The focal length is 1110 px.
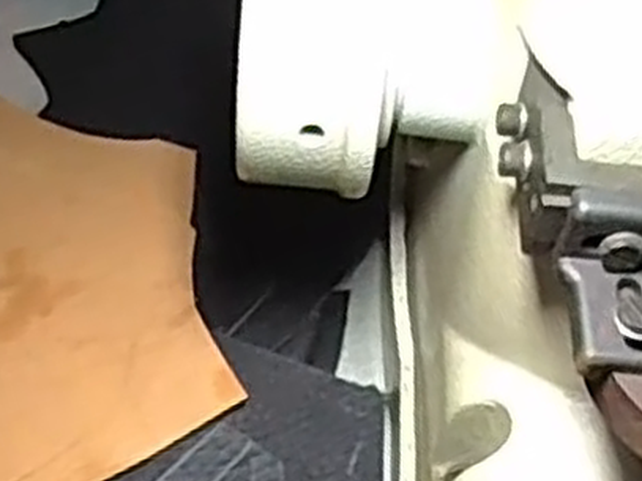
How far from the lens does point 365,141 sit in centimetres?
28.3

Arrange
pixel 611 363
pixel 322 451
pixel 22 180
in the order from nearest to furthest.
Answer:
pixel 611 363 → pixel 322 451 → pixel 22 180

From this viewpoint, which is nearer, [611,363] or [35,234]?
[611,363]

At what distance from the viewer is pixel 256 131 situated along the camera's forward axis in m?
0.283

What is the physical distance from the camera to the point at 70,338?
0.433m

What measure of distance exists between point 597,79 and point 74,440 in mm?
247

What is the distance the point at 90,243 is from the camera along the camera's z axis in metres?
0.459

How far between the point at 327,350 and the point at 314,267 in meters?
0.036

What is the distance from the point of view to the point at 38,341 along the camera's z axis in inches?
16.97

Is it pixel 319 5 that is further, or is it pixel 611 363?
pixel 319 5

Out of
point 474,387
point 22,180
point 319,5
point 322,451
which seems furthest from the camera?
point 22,180

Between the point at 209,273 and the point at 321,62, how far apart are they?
7.38 inches

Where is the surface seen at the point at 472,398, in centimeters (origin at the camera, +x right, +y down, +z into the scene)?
(4.4, 4.6, 32.4)

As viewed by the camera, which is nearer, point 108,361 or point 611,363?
point 611,363

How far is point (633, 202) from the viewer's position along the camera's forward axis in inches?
9.37

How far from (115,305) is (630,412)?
0.254 meters

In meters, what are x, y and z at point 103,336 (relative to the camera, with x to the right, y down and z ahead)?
(-0.085, 0.037, 0.433)

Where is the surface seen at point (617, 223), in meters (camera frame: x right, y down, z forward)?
(0.063, -0.004, 0.237)

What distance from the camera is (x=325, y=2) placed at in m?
0.274

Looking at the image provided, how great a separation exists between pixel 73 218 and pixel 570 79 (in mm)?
270

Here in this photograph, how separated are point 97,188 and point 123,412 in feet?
0.355

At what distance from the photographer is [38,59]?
0.552 m

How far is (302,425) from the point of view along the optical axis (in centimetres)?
42.4
